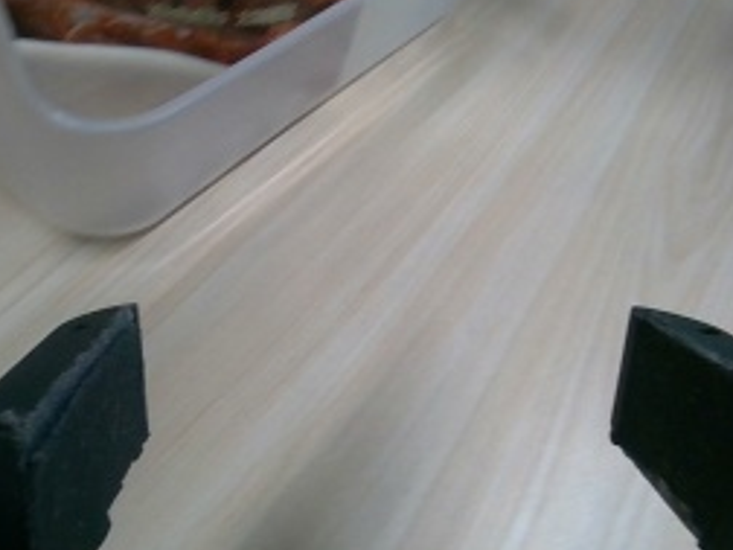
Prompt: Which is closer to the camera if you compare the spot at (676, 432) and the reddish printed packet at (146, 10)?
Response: the spot at (676, 432)

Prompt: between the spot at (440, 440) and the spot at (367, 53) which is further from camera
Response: the spot at (367, 53)

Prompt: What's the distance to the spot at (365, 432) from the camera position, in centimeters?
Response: 16.6 cm

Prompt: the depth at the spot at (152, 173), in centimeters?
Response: 16.0 cm

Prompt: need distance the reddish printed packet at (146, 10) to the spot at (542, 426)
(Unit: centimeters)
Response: 18.5 cm

